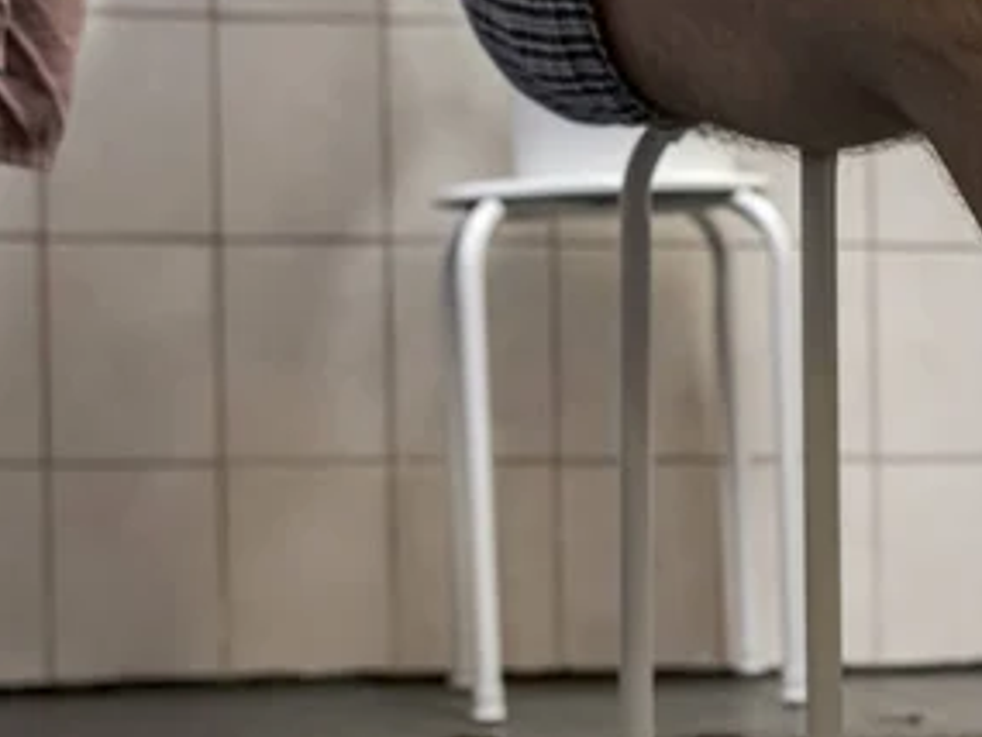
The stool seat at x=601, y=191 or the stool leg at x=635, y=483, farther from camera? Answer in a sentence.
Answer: Of the stool seat at x=601, y=191 and the stool leg at x=635, y=483, the more distant from the viewpoint is the stool seat.
